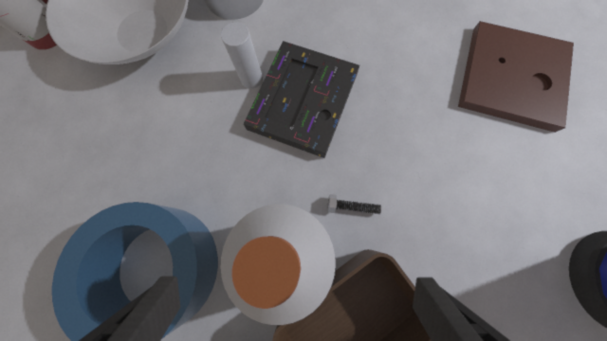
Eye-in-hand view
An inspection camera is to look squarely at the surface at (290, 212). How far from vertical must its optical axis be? Around 53°
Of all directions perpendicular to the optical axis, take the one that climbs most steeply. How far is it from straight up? Around 76°
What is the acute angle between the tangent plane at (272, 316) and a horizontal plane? Around 53°
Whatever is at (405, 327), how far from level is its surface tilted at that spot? Around 89°
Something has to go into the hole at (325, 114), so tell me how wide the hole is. Around 0.012 m
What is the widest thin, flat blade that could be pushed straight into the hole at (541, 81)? Around 0.021 m
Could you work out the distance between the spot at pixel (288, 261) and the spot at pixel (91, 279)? Around 0.205 m
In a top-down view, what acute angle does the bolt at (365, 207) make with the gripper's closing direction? Around 7°
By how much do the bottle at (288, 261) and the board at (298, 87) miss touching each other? Around 0.064 m
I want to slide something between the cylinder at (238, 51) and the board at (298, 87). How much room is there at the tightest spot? Around 0.008 m
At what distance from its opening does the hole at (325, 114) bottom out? Around 0.004 m
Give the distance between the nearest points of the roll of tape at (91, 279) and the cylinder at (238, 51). Around 0.148 m
